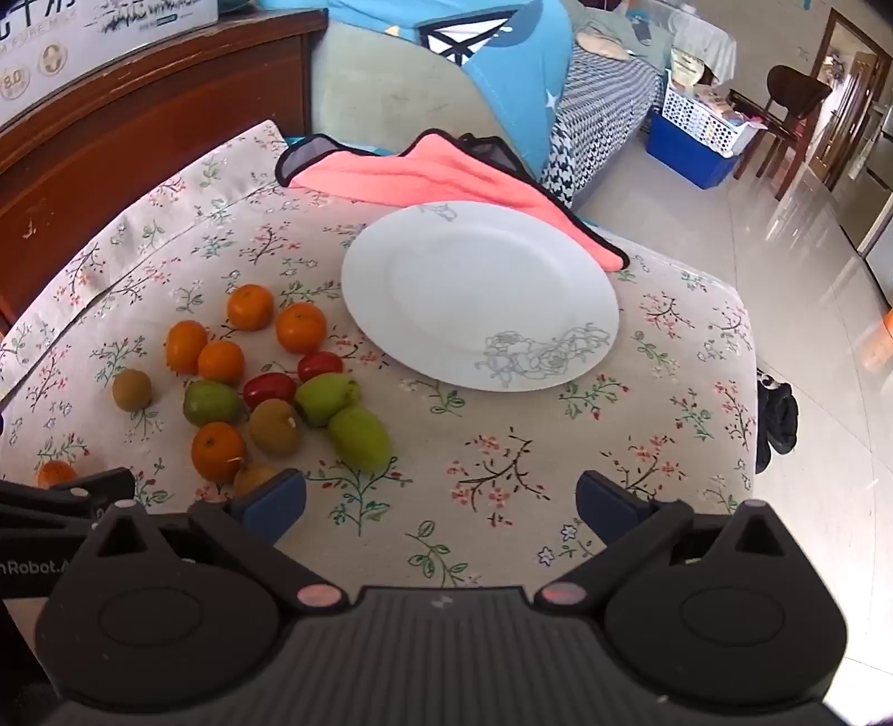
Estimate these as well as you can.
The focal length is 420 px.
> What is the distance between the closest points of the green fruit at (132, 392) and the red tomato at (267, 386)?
Around 3 inches
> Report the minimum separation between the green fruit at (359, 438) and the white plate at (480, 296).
Around 2 inches
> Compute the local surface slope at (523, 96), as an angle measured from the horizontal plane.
Around 83 deg
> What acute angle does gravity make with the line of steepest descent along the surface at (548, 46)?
Around 2 deg
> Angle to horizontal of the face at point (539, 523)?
Around 0 deg
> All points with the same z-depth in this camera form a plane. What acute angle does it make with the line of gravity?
Around 52 deg
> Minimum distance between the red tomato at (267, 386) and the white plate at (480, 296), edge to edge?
Around 2 inches
